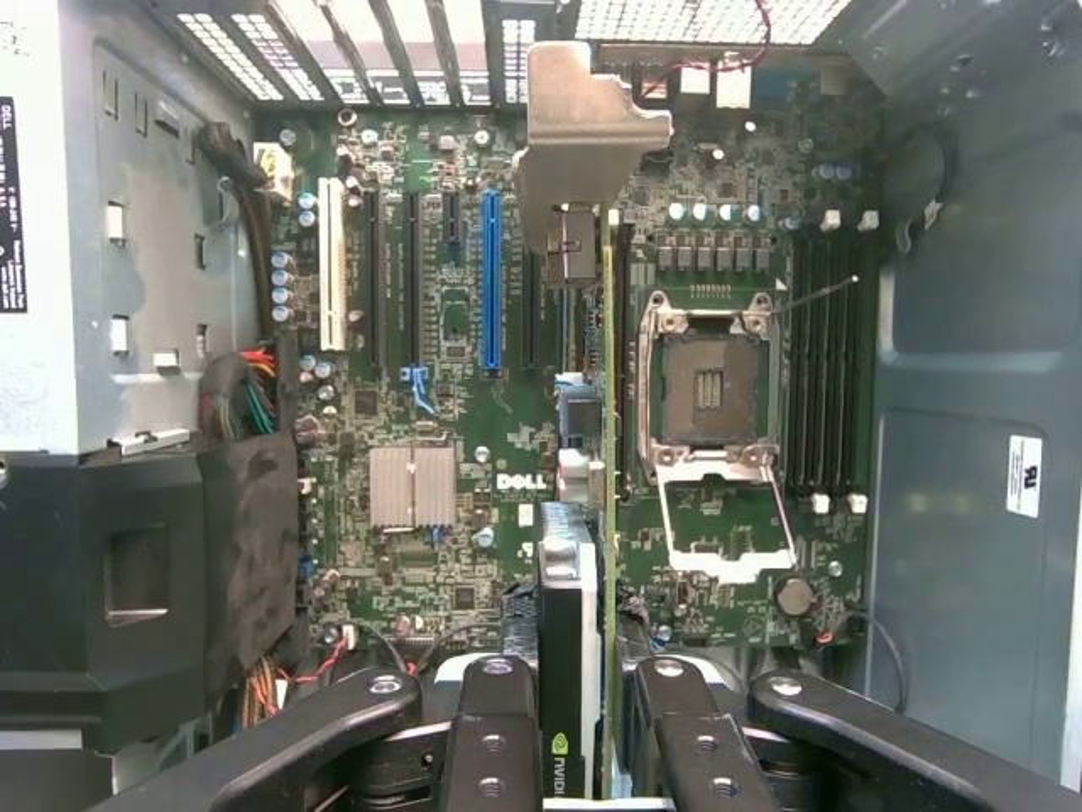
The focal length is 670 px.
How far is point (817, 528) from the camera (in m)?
0.365
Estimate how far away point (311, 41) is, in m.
0.270
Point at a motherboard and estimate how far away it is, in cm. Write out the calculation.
Position in the image: (452, 367)
Opposite edges: (302, 386), (870, 369)
Size in the image = sqrt((870 - 302)^2 + (386 - 369)^2) = 568 px
Actual size ≈ 30.3 cm
Distance from the camera = focal length * actual size / size in the image = 670 * 30.3 / 568 = 35.7 cm
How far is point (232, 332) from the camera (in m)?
0.319
